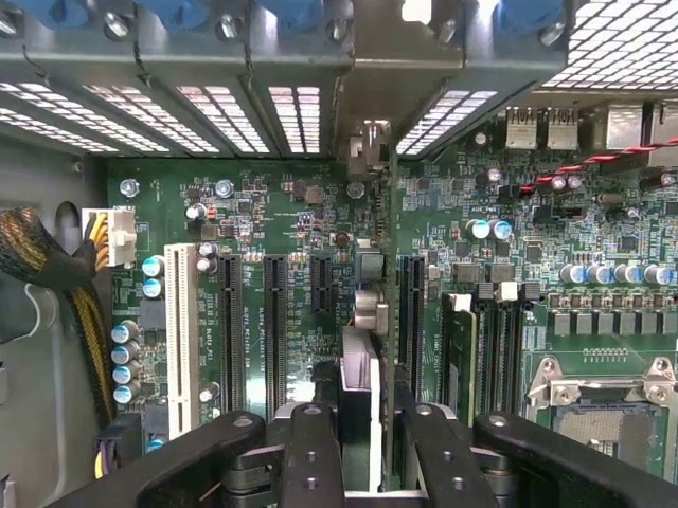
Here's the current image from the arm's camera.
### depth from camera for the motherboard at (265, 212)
About 7.4 inches

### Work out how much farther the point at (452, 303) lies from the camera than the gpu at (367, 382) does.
About 2.2 inches

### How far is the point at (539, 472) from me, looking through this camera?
About 3.6 inches

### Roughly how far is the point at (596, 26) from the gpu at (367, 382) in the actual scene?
About 4.4 inches

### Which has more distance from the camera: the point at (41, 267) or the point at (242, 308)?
The point at (242, 308)

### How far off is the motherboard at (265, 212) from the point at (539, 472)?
About 5.5 inches

